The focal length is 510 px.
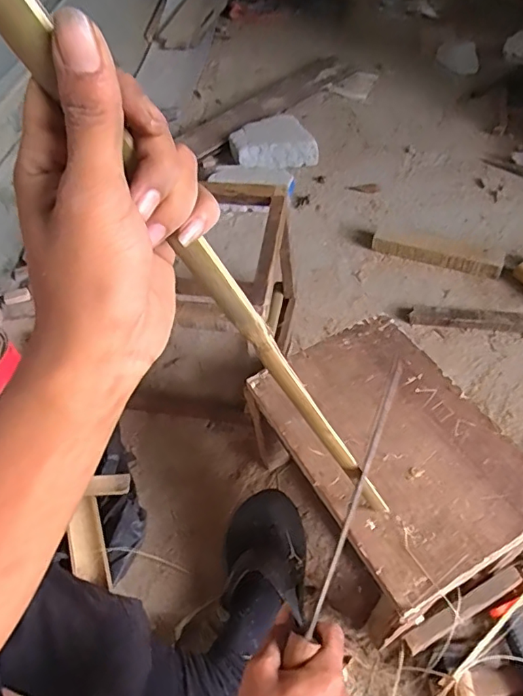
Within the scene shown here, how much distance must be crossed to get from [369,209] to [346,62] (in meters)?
0.823

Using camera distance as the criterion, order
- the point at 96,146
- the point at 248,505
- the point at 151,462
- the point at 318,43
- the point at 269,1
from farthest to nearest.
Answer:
the point at 269,1 > the point at 318,43 > the point at 151,462 > the point at 248,505 > the point at 96,146

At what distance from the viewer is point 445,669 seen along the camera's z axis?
0.612 metres

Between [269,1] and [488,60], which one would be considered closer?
[488,60]

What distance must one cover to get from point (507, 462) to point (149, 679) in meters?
0.460

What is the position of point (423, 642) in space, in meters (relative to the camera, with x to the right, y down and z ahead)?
(0.200, 0.364, 0.625)

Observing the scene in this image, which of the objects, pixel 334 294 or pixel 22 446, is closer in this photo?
pixel 22 446

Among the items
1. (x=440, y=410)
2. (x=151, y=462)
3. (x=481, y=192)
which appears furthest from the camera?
(x=481, y=192)

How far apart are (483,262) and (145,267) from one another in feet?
3.214

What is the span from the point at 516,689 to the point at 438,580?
26.4cm

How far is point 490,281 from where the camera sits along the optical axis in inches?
40.48

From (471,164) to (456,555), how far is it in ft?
3.662

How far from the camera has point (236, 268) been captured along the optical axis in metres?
1.191

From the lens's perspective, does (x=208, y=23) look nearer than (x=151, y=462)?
No

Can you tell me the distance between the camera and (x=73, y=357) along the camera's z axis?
20.3cm

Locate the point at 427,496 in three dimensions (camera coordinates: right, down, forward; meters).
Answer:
(0.180, 0.161, 0.548)

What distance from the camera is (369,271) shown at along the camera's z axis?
1.088 m

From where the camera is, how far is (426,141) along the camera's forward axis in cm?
140.7

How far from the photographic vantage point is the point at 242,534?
69.8 cm

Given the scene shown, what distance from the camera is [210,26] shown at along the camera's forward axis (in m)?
2.017

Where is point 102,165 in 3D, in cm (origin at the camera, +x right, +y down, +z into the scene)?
(-5.7, -6.6, 18.2)

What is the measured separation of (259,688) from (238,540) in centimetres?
32.9

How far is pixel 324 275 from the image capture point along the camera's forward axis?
1095mm
